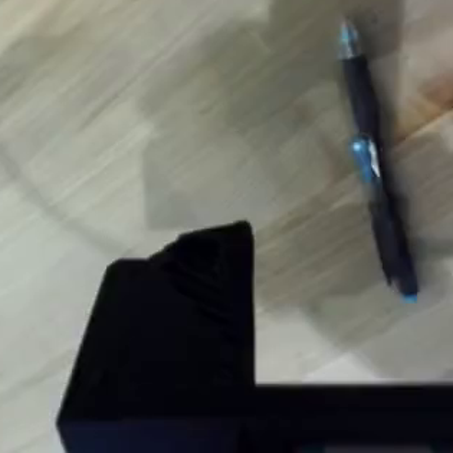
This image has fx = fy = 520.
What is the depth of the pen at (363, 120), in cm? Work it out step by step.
Physical size ~ 13.8 cm
Opposite edges: (343, 24), (400, 292)
Apparent size = sqrt((400 - 343)**2 + (292 - 24)**2) = 274 px
Distance = focal length * physical size / apparent size = 520 * 13.8 / 274 = 26.2 cm
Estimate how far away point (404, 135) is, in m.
0.251
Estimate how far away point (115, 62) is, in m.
0.236
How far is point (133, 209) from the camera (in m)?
0.262
